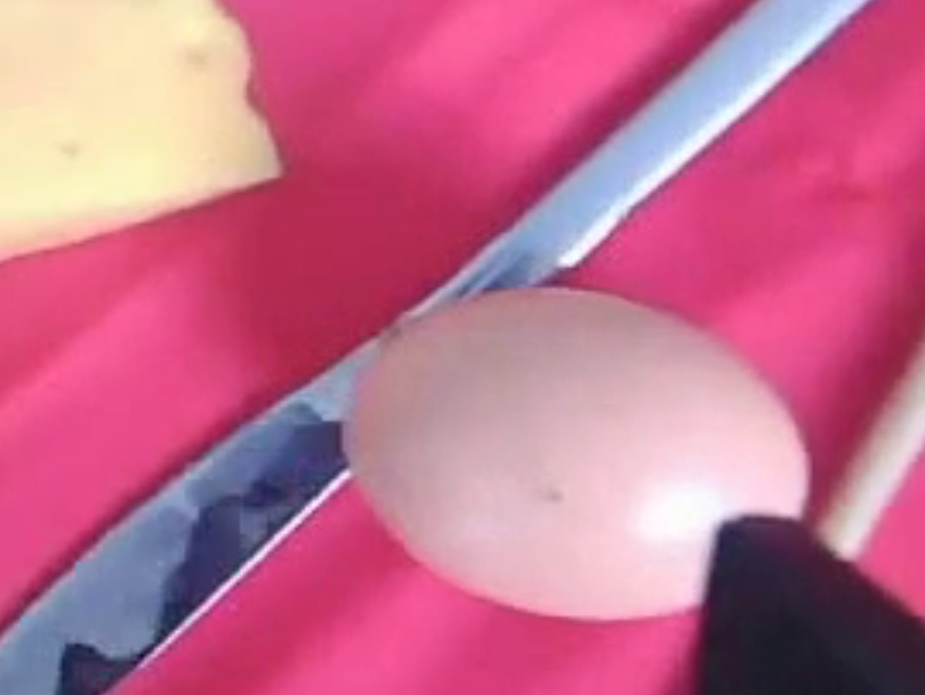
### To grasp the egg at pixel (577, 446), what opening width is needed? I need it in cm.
5.9 cm

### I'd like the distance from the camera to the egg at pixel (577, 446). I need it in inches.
8.1 in

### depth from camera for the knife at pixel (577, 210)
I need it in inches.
9.7 in

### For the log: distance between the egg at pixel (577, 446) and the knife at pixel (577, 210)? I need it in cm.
4.9 cm

